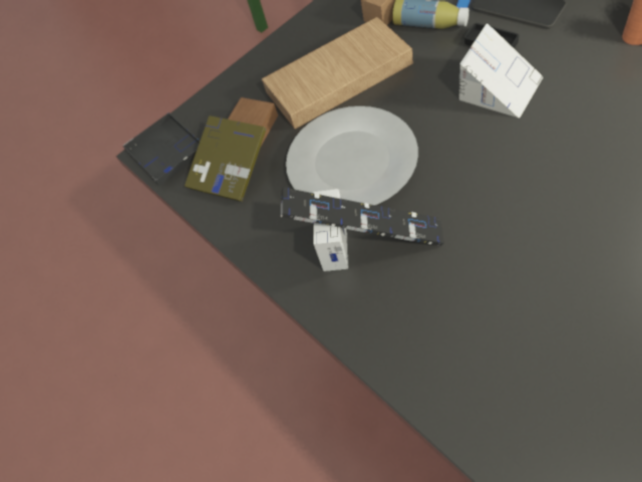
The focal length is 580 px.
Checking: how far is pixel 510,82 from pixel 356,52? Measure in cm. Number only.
27.0

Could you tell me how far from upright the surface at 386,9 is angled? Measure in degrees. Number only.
1

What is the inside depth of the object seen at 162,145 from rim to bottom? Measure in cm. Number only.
1.3

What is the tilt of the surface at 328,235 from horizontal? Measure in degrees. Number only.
0

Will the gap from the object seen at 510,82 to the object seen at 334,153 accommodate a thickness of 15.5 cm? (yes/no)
no

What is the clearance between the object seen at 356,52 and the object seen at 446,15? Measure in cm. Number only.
2.5

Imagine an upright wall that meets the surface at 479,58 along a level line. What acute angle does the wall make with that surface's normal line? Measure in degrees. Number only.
37

